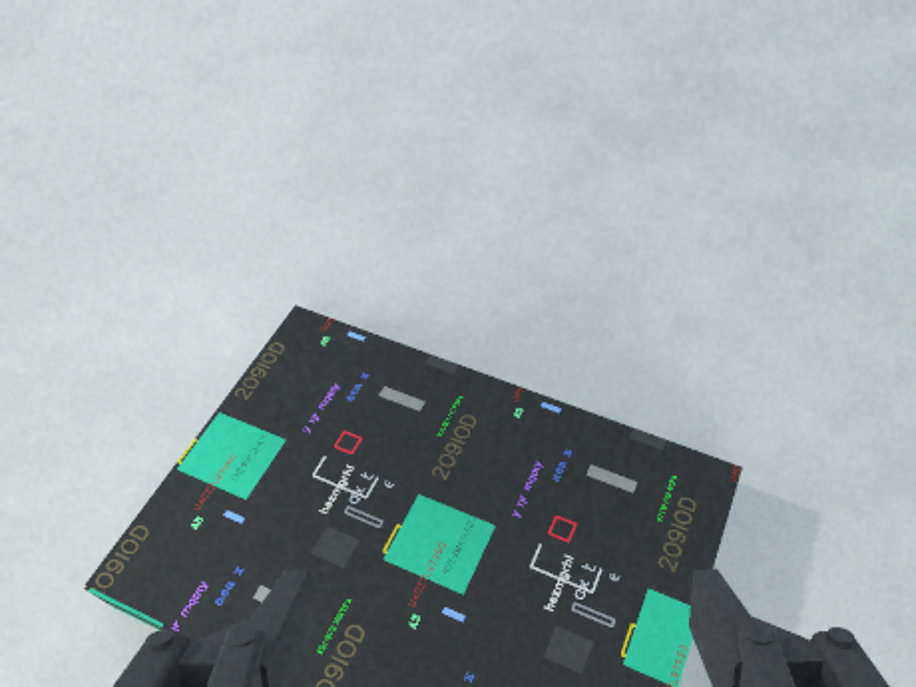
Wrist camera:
To grab the book at pixel (437,550), do I steer left or right? Use a full sentence. Answer: Compared with the jaws, the book at pixel (437,550) is off to the left.
How much reach is still needed along the approach axis to get level with the book at pixel (437,550)? Use a full sentence. Answer: The gripper's remaining advance to be level with the book at pixel (437,550) is 5.9 cm.
Along the viewing direction, how far away is the surface at (811,566)? Use a full sentence. Answer: The picture puts the surface at (811,566) at a depth of 24.7 cm.
Looking down from my wrist, is the surface at (811,566) off to my left? Return a boolean. Answer: false
